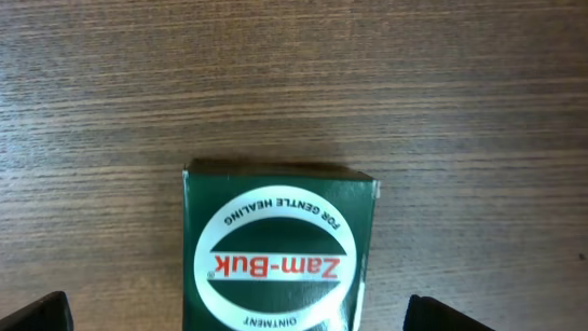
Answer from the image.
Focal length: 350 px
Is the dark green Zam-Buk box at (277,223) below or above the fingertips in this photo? Above
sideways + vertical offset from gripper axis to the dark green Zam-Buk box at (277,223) Right 1.0 cm, then up 0.9 cm
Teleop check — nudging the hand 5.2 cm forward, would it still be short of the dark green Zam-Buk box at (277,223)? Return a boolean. False
